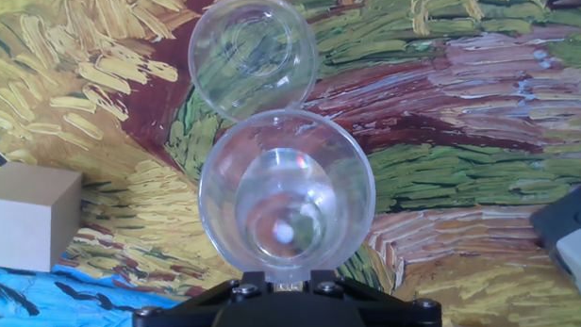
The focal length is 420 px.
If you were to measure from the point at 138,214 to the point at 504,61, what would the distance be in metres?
0.34

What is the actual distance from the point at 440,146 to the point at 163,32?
24.8cm

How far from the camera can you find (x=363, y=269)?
1.381ft

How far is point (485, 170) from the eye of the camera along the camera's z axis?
386 millimetres

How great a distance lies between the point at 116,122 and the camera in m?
0.35

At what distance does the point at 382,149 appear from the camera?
372 millimetres

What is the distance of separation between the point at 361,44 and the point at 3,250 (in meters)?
0.31

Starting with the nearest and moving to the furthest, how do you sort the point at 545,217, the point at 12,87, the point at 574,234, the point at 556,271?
the point at 12,87, the point at 574,234, the point at 545,217, the point at 556,271

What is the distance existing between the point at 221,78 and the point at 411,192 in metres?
0.20

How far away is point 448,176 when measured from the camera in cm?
38.7

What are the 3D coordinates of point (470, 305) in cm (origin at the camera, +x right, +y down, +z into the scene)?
(18.8, 14.9, 44.7)

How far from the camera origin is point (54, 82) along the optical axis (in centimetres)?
33.3

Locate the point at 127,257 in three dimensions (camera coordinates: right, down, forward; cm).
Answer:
(-15.0, 8.7, 39.7)

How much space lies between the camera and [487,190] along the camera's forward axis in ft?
1.29

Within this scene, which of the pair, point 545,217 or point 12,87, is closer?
point 12,87

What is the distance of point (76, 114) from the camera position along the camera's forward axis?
34.4 centimetres

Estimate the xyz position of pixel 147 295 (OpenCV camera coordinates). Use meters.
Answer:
(-0.137, 0.127, 0.415)

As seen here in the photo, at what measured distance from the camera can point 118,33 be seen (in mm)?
322

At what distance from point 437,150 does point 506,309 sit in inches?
8.22

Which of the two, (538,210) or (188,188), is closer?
(188,188)

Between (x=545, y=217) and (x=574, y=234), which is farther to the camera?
(x=545, y=217)

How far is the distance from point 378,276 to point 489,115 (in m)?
0.18

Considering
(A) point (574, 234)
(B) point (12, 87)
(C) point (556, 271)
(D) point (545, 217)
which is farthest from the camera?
(C) point (556, 271)
